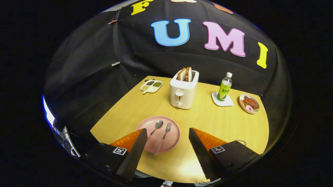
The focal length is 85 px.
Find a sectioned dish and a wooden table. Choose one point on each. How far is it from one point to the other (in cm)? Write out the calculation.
Sectioned dish: at (151, 86), depth ≈ 68.0 cm
Wooden table: at (221, 124), depth ≈ 35.1 cm
Gap across the image ≈ 48.2 cm
Depth gap = 68.0 - 35.1 = 32.9 cm
Straight-line distance = √(gap across the image² + depth gap²) = √(48.2² + 32.9²) = 58.4 cm
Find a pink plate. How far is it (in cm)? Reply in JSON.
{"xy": [173, 134], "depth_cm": 33.5}
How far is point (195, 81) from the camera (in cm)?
40.8
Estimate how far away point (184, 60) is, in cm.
65.3
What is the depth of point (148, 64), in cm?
79.5
